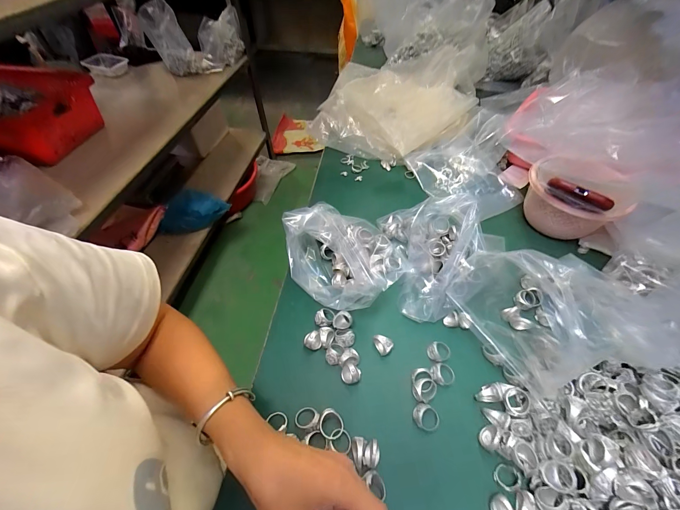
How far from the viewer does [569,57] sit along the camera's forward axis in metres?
0.631

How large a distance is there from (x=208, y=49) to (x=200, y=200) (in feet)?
2.202

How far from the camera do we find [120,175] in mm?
1049

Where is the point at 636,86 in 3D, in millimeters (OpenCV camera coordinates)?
(530, -301, 524)

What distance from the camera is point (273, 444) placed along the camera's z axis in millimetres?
242

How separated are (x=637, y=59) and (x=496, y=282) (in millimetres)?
516

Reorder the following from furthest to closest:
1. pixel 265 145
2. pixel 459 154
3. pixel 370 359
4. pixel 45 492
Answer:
pixel 265 145 → pixel 459 154 → pixel 370 359 → pixel 45 492

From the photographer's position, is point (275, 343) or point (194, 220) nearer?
point (275, 343)

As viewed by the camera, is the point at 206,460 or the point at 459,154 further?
the point at 459,154

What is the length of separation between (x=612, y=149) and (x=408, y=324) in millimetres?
465

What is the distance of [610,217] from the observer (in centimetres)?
41.7

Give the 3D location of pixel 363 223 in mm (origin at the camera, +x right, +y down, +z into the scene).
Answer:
(37, -50, 465)

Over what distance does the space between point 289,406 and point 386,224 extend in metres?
0.307

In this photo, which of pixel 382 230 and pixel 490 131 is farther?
pixel 490 131

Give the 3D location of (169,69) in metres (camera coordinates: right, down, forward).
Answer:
(-0.703, -0.767, 1.211)

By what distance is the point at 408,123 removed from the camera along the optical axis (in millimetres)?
645

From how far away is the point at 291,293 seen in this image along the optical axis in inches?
16.78

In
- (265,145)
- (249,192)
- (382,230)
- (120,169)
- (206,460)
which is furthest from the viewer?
(265,145)

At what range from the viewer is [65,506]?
14.6cm

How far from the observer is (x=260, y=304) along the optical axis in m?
1.227

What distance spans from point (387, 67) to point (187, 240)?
0.961 m

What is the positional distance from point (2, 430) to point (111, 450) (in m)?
0.056

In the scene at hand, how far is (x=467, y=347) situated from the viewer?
1.278ft
